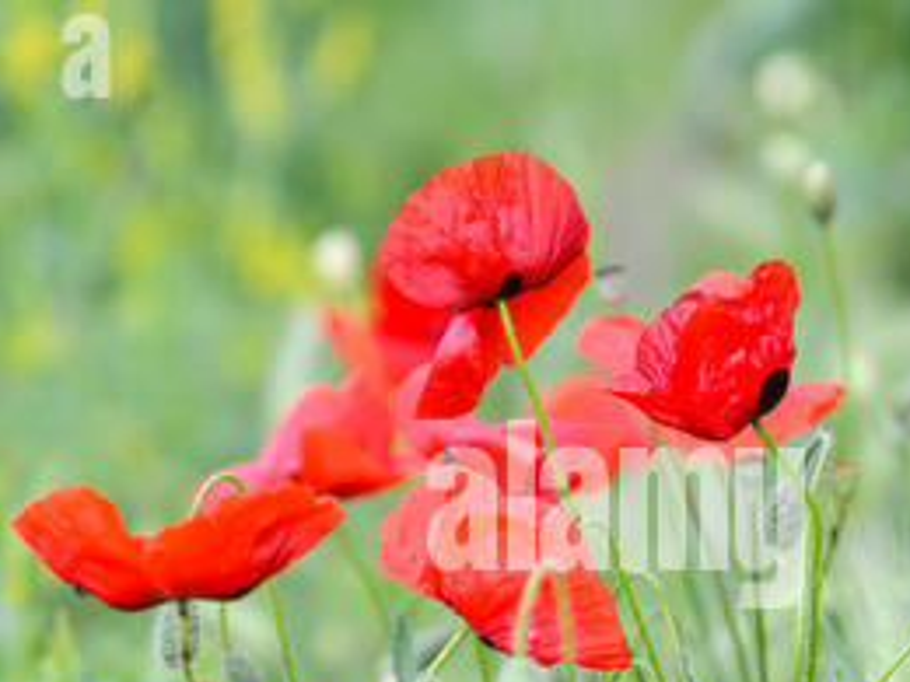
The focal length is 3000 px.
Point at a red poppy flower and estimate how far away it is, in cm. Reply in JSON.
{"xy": [180, 547], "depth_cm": 60.4}
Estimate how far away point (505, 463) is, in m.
0.669
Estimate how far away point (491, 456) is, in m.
0.672
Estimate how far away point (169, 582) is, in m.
0.615
